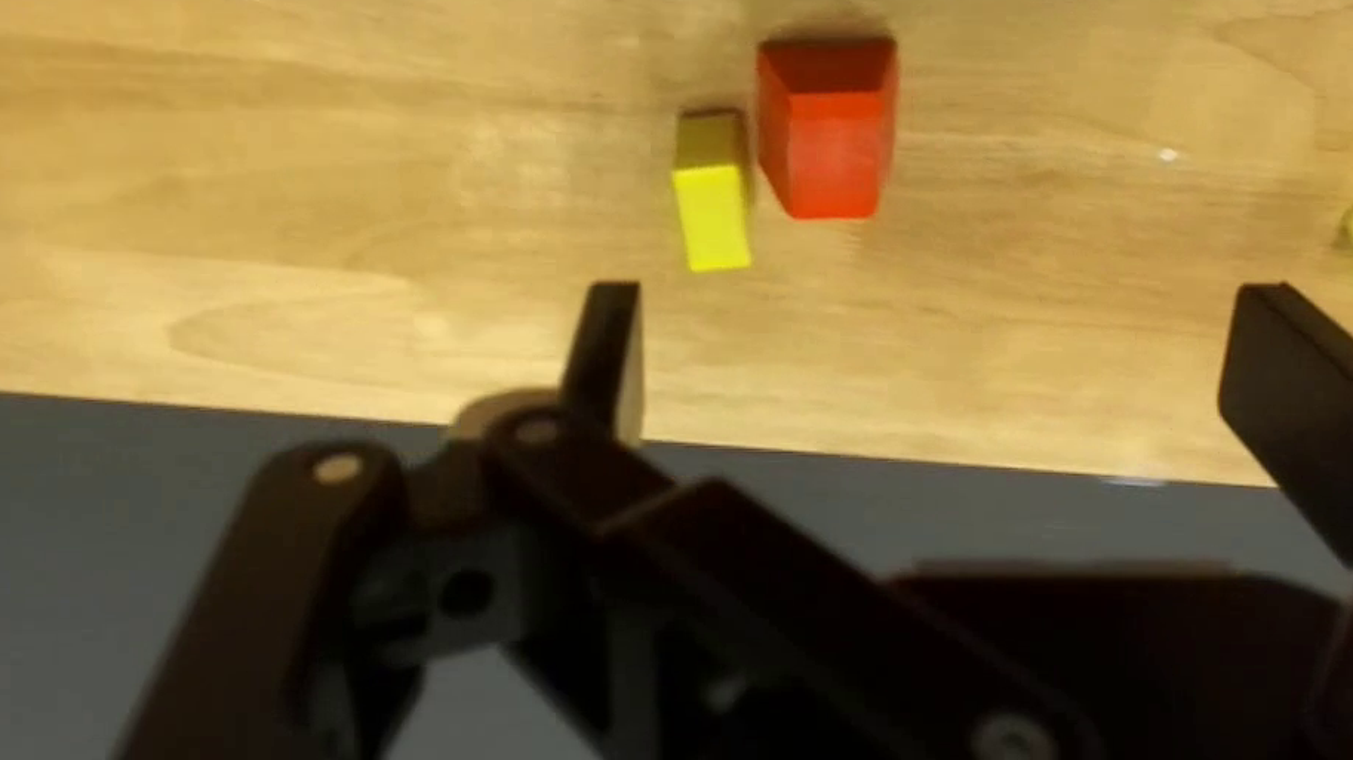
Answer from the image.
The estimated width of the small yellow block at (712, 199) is 0.02 meters.
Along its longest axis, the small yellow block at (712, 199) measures 0.05 meters.
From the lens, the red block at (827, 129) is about 0.28 meters away.
